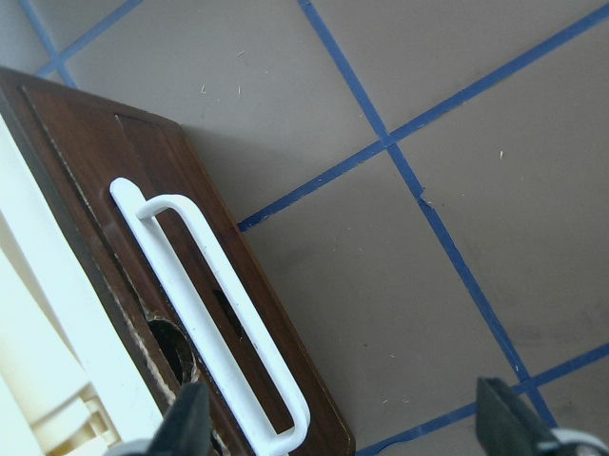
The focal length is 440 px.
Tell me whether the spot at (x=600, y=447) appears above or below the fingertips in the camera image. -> below
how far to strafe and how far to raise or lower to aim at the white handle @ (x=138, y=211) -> left by 110 millimeters, then up by 59 millimeters
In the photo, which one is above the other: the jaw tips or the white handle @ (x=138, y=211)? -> the white handle @ (x=138, y=211)
